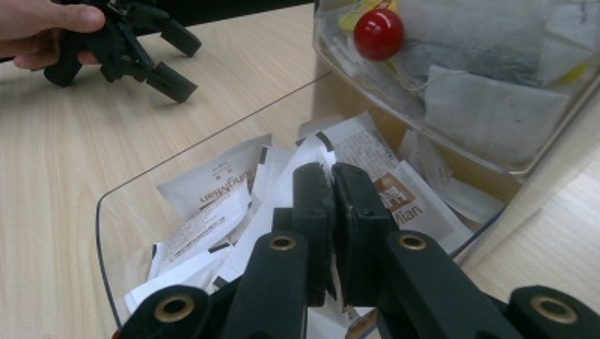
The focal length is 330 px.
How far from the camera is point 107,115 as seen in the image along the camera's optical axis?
0.962 ft

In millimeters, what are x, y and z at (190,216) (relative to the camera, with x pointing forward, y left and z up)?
(189, 63, -27)

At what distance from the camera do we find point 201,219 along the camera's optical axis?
7.03 inches

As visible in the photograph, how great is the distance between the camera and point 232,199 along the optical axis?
17.7 cm

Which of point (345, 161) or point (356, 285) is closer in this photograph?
point (356, 285)

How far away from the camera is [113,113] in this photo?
0.967 ft

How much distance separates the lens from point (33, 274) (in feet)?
0.619

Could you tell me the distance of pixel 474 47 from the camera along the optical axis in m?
0.100

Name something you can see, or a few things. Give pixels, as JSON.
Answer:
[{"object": "clear tray", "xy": [101, 235]}]

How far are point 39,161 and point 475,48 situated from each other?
29.8 cm

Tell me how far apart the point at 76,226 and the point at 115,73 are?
13.1cm

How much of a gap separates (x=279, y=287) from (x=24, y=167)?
0.280m

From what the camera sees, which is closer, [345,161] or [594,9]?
[594,9]

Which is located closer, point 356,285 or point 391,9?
point 356,285

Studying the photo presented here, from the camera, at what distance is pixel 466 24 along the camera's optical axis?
3.91 inches

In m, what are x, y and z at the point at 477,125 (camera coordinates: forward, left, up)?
(0.111, -0.060, 0.015)

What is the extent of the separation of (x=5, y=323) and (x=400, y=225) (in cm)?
21.0

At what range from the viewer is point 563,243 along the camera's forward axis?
0.723 feet
